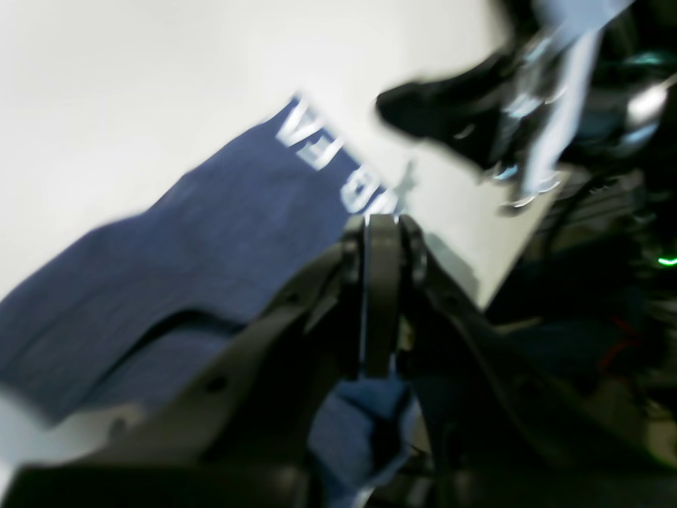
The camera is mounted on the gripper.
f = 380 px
The shirt at pixel (206,260) lies at roughly 233 millimeters from the camera.
Point (123,132) lies at roughly 227 millimeters from the camera.
Point (257,65) lies at roughly 288 millimeters from the camera.
Point (151,444) lies at roughly 53 millimeters from the camera.
Point (263,257) lies at roughly 251 millimeters from the camera.
